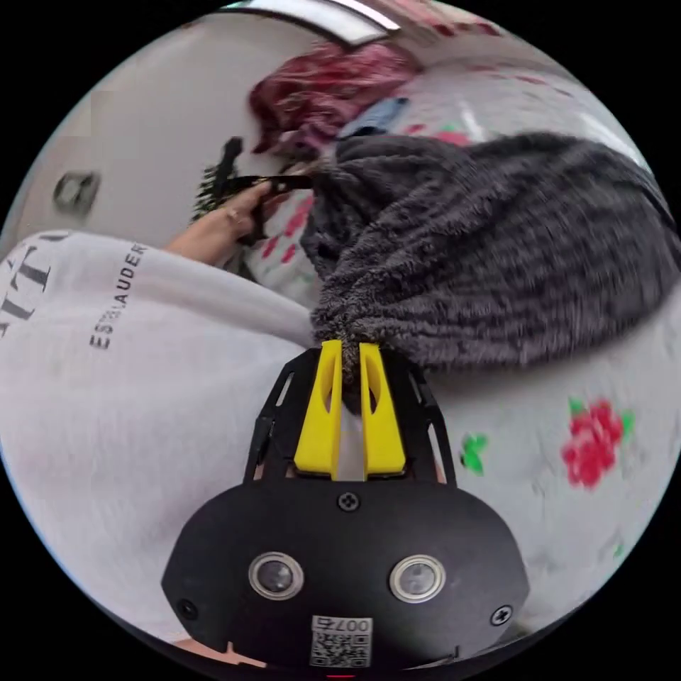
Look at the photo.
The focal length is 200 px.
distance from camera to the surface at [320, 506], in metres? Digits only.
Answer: 0.043
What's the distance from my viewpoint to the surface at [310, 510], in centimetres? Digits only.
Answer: 4.2
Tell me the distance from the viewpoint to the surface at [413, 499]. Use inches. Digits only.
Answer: 1.7
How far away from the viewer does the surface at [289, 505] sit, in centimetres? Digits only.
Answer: 4.3
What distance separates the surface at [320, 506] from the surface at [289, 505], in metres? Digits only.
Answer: 0.008
